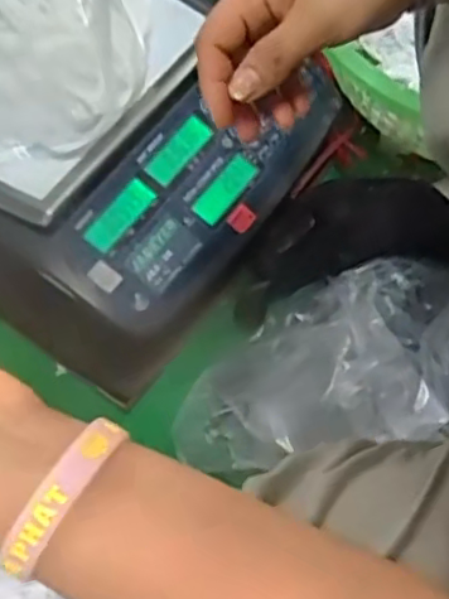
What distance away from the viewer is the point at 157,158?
731 millimetres

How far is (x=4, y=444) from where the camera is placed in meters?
0.254

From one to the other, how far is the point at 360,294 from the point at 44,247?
27.8cm

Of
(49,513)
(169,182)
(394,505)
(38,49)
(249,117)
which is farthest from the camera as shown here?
(169,182)

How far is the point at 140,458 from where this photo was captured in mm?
277

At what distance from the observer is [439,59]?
18.64 inches

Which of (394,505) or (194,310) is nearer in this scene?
(394,505)

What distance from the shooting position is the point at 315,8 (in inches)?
14.46

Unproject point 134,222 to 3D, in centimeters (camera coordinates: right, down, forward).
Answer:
(-8.0, -6.8, 71.1)

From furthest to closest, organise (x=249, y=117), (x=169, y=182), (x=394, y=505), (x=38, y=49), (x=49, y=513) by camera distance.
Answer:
1. (x=169, y=182)
2. (x=38, y=49)
3. (x=249, y=117)
4. (x=394, y=505)
5. (x=49, y=513)

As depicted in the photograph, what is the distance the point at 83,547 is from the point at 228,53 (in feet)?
0.831

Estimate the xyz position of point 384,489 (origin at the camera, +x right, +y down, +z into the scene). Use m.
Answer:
(0.079, 0.095, 0.378)

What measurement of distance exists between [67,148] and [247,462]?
0.316 metres

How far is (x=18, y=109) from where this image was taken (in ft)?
2.207

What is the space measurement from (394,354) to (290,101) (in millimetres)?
271

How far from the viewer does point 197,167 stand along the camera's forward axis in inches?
29.13

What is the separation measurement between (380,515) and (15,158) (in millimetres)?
490

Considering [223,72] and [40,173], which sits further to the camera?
[40,173]

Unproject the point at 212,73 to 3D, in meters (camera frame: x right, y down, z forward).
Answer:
(-0.005, -0.113, 0.396)

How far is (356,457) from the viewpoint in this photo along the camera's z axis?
1.285 ft

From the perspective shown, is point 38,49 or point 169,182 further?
point 169,182

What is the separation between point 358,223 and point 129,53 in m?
0.250

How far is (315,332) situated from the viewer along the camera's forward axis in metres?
0.666
